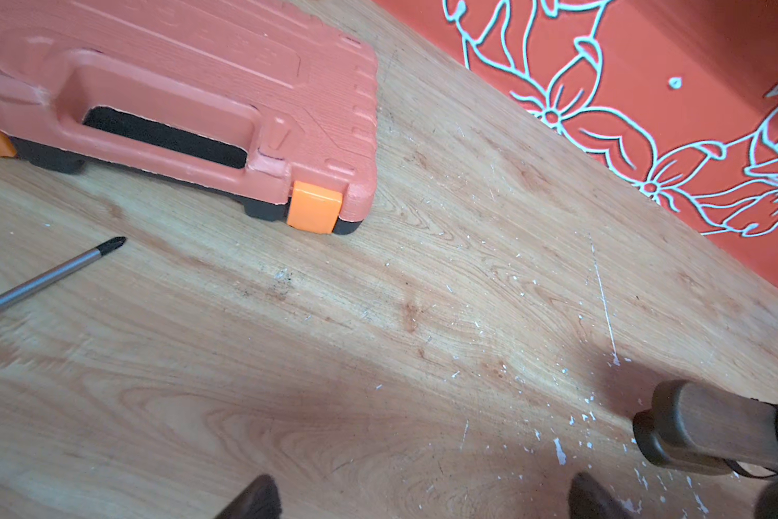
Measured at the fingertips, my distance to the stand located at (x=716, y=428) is 25.7 centimeters.
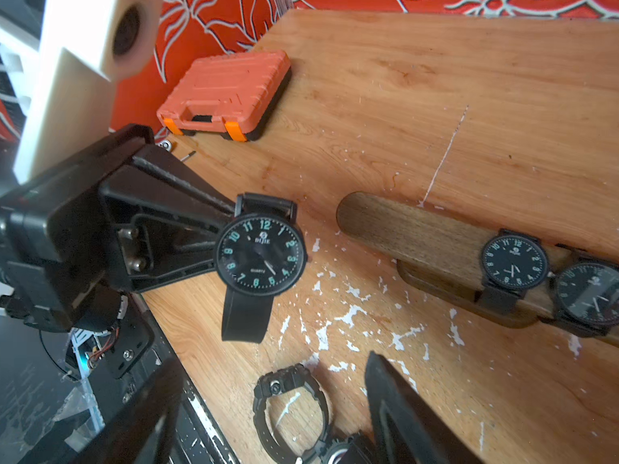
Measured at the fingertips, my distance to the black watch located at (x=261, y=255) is 3.9 centimeters.
